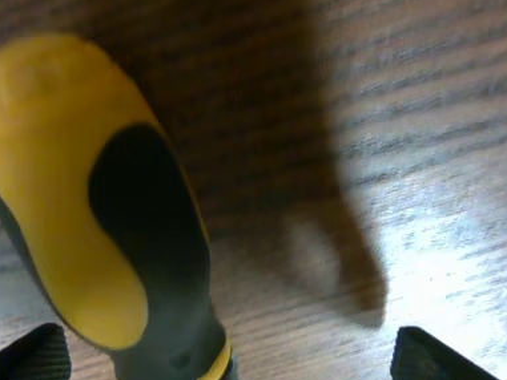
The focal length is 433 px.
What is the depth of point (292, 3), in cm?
7.8
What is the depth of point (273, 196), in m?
0.09
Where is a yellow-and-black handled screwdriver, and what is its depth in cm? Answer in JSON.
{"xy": [93, 237], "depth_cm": 6.2}
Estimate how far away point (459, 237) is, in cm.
9.6
